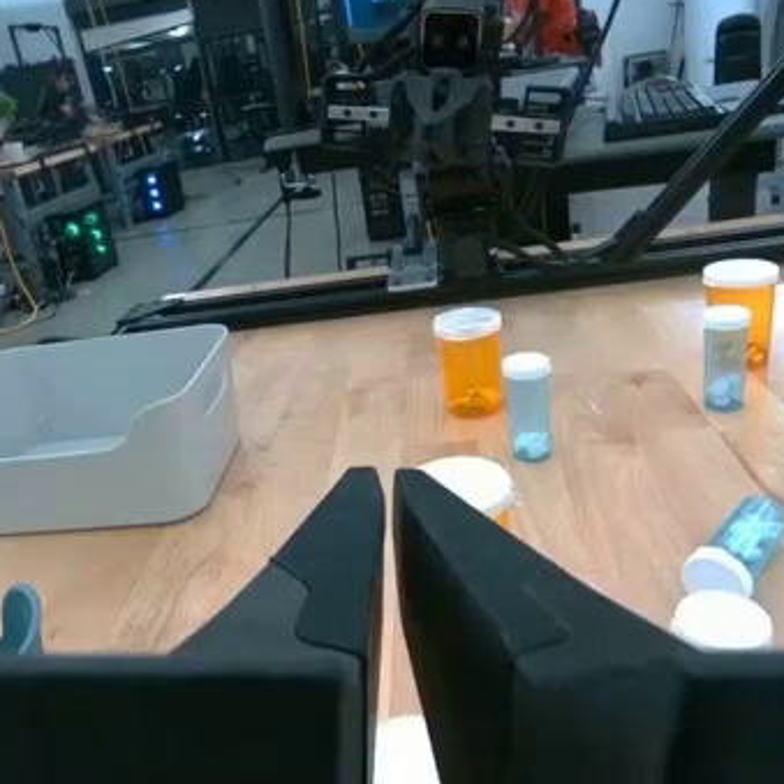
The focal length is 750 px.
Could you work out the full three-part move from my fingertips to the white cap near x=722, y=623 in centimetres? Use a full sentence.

In the end effector's own frame, reaching the white cap near x=722, y=623 takes a move of 11.1 cm right, 9.2 cm down and 9.1 cm forward.

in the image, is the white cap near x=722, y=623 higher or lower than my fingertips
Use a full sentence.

In the image, the white cap near x=722, y=623 appears lower than the fingertips.

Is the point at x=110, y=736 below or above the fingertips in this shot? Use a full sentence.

The point at x=110, y=736 appears below the fingertips in the shot.

